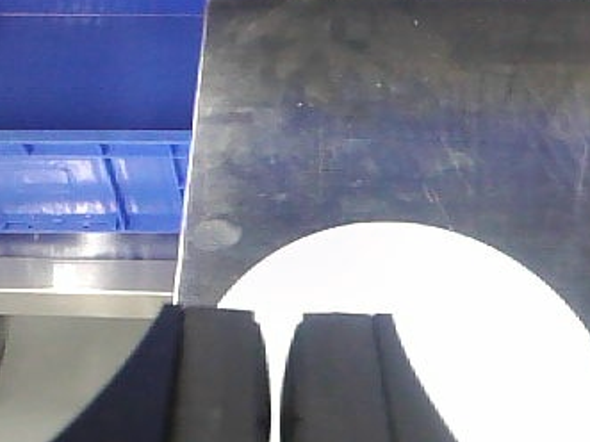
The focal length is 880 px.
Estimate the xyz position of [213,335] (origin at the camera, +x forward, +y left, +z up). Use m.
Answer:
(0.108, 0.010, -0.014)

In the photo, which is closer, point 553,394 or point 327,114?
point 553,394

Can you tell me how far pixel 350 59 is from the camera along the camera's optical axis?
0.507 meters

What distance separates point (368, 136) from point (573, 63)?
0.418 ft

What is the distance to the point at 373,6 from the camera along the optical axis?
52.8cm

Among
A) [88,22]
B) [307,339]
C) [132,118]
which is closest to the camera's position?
[307,339]

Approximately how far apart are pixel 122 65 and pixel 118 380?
39.87 inches

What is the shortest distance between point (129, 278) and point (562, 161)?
1.767 ft

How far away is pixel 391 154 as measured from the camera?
47.4 centimetres

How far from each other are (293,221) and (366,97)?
0.298ft

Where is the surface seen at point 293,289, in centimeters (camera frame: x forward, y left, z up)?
(42.6, 0.1, -3.3)

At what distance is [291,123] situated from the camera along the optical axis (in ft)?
1.586

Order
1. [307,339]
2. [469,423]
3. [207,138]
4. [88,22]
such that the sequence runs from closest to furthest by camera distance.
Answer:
[307,339]
[469,423]
[207,138]
[88,22]

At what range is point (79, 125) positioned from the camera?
101.3 cm

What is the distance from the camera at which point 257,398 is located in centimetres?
9.8

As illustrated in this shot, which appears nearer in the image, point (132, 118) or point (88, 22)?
point (132, 118)

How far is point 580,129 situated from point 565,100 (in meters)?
0.020

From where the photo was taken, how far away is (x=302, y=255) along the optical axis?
0.424m

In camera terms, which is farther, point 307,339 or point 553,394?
point 553,394

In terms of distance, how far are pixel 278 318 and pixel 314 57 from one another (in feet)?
0.554

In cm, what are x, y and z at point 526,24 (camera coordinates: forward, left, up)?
(52.1, -13.6, 11.6)

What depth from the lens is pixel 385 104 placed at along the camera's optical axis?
49.0cm

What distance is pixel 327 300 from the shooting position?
0.424 metres
